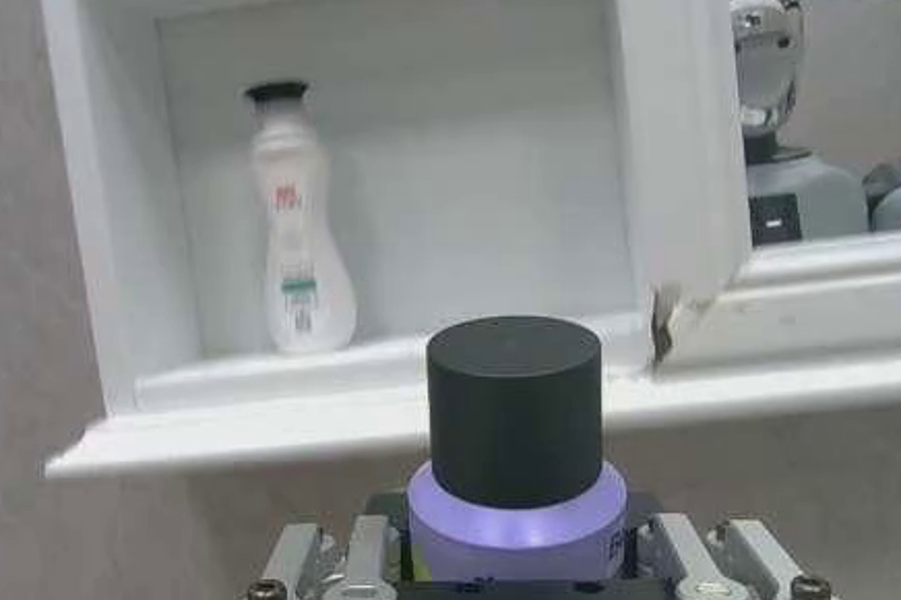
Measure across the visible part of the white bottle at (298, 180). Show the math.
True size ≈ 15.5 cm
Opposite edges: (290, 81), (314, 353)
Size in the image = √((314 - 290)² + (353 - 81)²) = 273 px
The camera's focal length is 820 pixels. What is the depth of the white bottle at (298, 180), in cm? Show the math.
Distance = focal length × true size / size in the image = 820 × 15.5 / 273 = 46.6 cm
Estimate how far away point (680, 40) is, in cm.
39.7
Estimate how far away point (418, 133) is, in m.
0.519
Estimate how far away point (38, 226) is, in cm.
56.1
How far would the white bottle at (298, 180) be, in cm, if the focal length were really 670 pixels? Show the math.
Distance = focal length × true size / size in the image = 670 × 15.5 / 273 = 38.0 cm
